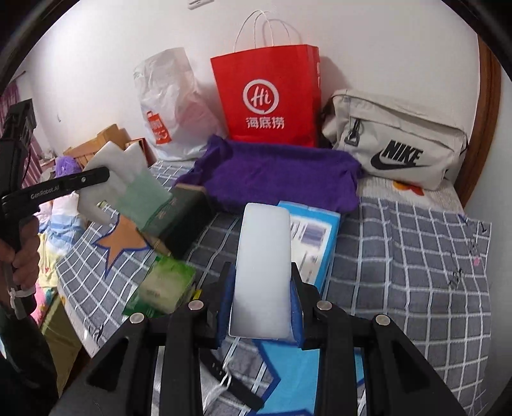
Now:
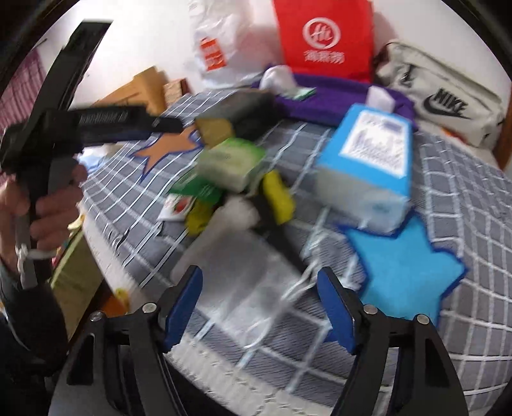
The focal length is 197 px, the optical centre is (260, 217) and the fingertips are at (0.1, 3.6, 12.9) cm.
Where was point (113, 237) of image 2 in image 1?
[92, 330]
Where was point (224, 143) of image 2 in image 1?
[157, 268]
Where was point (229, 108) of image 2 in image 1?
[162, 220]
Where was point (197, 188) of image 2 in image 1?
[144, 309]
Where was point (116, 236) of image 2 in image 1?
[94, 331]
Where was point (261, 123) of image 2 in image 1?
[195, 225]
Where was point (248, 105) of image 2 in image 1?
[179, 213]
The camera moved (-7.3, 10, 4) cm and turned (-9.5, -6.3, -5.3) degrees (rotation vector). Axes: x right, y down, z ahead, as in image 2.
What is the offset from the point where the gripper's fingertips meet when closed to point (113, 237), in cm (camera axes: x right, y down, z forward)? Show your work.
Match in image 1: (92, 330)
Lens distortion: too large to triangulate
Depth by eye ≈ 21.9 cm
Right of the camera ≈ -20.5 cm
Down from the camera ≈ 2.7 cm
Offset = (right, down, depth) - fingertips = (-20.5, 2.7, 21.9) - (0.1, 3.6, 12.9) = (-20.6, -0.9, 9.0) cm
If I closed now, would that point be between the fingertips? no
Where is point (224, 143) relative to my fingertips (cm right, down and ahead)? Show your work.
Match in image 1: (157, 268)
Lens distortion: too large to triangulate
Depth by eye ≈ 20.6 cm
Right of the camera ≈ -4.0 cm
Down from the camera ≈ -8.3 cm
Offset = (right, down, depth) - fingertips = (-4.0, -8.3, 20.6) - (0.1, 3.6, 12.9) = (-4.1, -11.9, 7.7) cm
If I closed now, would that point be between the fingertips? no
